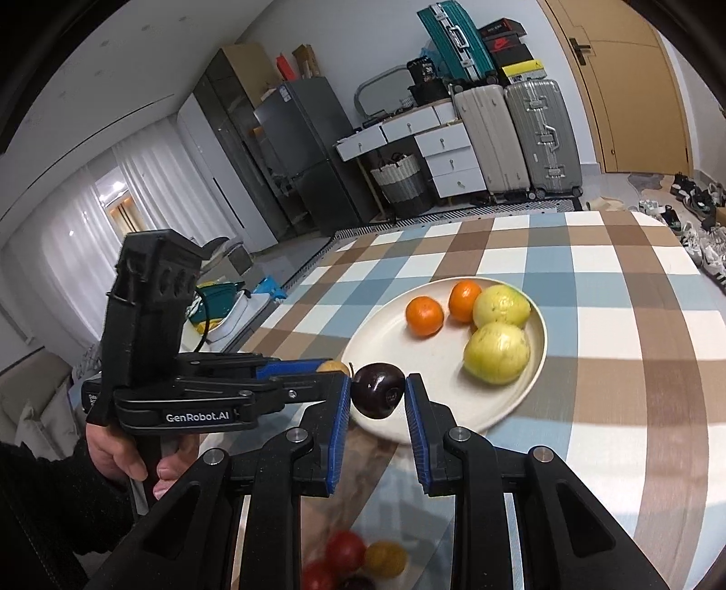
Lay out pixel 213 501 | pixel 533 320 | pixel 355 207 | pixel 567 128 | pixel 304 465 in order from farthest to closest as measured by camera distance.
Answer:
pixel 355 207, pixel 567 128, pixel 533 320, pixel 304 465, pixel 213 501

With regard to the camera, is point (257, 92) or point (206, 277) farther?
point (257, 92)

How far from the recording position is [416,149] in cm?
194.6

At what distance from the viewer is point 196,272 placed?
0.141 meters

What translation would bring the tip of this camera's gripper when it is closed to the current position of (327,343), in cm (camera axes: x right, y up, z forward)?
(-7.4, -0.7, 28.4)

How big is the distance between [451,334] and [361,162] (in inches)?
93.55

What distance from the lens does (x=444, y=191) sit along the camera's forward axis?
198.8 centimetres

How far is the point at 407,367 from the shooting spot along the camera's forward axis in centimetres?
30.4

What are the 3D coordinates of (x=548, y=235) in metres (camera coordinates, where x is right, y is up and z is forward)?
(0.289, 0.133, 0.389)

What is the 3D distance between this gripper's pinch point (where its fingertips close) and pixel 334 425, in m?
0.045

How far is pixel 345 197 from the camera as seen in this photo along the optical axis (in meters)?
2.387

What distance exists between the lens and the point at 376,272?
528mm

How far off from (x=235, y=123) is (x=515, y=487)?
3628 millimetres

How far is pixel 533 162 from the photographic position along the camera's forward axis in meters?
1.452

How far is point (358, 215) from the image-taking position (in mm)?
2479

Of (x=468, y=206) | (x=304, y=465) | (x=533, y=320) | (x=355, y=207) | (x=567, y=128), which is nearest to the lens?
(x=304, y=465)

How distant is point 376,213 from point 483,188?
1102 mm

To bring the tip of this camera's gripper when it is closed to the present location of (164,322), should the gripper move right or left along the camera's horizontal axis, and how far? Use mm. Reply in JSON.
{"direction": "left", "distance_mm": 113}

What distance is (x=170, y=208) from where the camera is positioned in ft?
9.423

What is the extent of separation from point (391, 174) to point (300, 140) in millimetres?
947

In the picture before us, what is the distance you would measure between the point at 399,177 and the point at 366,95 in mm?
959

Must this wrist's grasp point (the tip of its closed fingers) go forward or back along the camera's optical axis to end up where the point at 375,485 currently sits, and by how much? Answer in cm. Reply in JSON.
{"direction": "forward", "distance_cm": 8.3}

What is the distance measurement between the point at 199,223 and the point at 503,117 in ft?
12.579

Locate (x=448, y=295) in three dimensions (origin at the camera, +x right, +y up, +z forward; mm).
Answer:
(95, 25, 355)

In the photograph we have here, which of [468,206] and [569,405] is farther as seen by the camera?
[468,206]

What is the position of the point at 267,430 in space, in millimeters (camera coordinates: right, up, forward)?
(-140, -149, 318)
